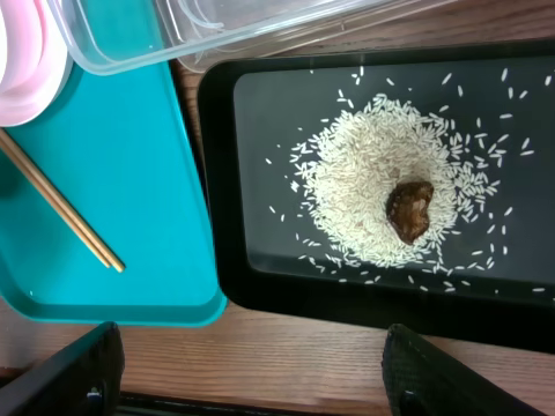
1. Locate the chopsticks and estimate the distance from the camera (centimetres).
(58, 202), 35.6 centimetres
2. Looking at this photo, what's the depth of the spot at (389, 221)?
Approx. 28.1 centimetres
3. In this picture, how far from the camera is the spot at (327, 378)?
Approx. 36.3 centimetres
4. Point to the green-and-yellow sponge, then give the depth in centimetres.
Not found
